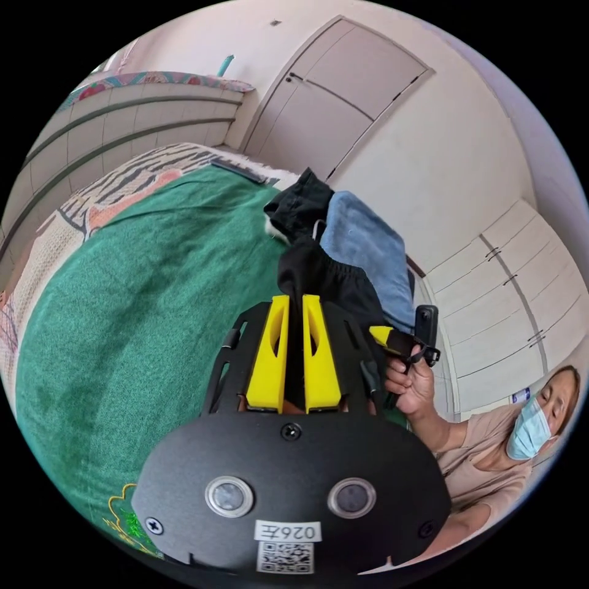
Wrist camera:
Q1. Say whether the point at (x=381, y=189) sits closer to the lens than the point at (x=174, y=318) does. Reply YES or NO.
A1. NO

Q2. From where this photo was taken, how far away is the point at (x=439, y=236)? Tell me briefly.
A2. Roughly 2377 millimetres from the viewpoint.

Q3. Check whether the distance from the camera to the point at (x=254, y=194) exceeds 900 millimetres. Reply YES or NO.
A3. NO

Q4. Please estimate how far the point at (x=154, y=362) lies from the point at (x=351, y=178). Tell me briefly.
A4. Around 2877 millimetres.

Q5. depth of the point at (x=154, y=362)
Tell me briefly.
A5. 203 millimetres, roughly.

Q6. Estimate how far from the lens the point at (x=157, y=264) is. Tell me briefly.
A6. Depth: 266 millimetres.

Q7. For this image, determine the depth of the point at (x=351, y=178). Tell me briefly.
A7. About 2121 millimetres from the camera.

